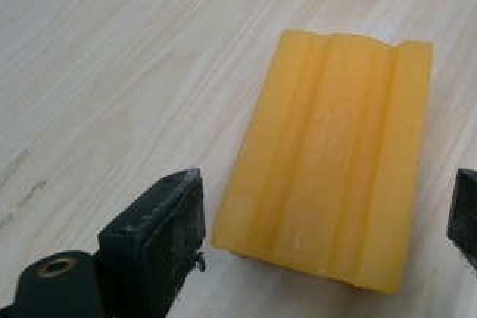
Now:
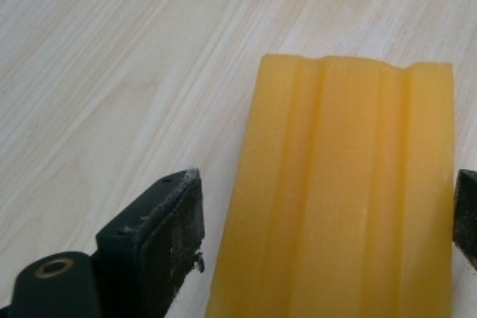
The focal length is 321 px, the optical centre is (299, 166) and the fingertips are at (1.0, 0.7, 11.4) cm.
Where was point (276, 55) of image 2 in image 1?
[293, 31]
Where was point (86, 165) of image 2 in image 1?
[132, 115]
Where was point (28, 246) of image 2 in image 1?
[80, 175]
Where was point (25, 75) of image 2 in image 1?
[91, 46]
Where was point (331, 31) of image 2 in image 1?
[343, 24]
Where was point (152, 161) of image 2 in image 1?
[186, 115]
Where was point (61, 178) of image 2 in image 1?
[111, 124]
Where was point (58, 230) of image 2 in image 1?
[104, 163]
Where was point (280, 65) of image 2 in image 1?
[295, 38]
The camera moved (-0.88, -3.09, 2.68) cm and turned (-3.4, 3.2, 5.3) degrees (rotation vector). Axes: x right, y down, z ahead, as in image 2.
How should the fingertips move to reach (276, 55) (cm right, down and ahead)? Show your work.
Match in image 1: (293, 31)
Lens distortion: small
With the camera's turn undone = (293, 31) rotated by (3.4, -3.2, -5.3) degrees = (261, 9)
Disparity in y = 9 - 55 = -46 px
Pixels from centre = 9 - 166 = -157 px
Depth = (focal length × move down - pixels from centre × move ahead) / disparity = (321 × (-3.09) - (-157) × 2.68) / (-46) = (-991.89 - (-420.76)) / (-46) = -571.13 / (-46) = 12.4 cm
Right of the camera = (x - centre x) × depth / focal length = (276 - 299) × 12.4 / 321 = -0.9 cm
Down from the camera = (y - centre y) × depth / focal length = (55 - 166) × 12.4 / 321 = -4.3 cm
From the fingertips = (right, down, depth) - fingertips = (-0.9, -4.3, 12.4) - (1.0, 0.7, 11.4) = (-1.9, -5.0, 1.0) cm
If I closed now, would that point be between the fingertips? no
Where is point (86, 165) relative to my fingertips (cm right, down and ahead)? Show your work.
Match in image 1: (132, 115)
Lens distortion: small
With the camera's turn undone = (132, 115) rotated by (3.4, -3.2, -5.3) degrees = (102, 111)
Disparity in y = 111 - 165 = -54 px
Pixels from centre = 111 - 166 = -55 px
Depth = (focal length × move down - pixels from centre × move ahead) / disparity = (321 × (-3.09) - (-55) × 2.68) / (-54) = (-991.89 - (-147.4)) / (-54) = -844.49 / (-54) = 15.6 cm
Right of the camera ≈ -10.5 cm
Down from the camera ≈ -0.1 cm
From the fingertips = (right, down, depth) - fingertips = (-10.5, -0.1, 15.6) - (1.0, 0.7, 11.4) = (-11.5, -0.8, 4.2) cm
If I closed now, would that point be between the fingertips? no
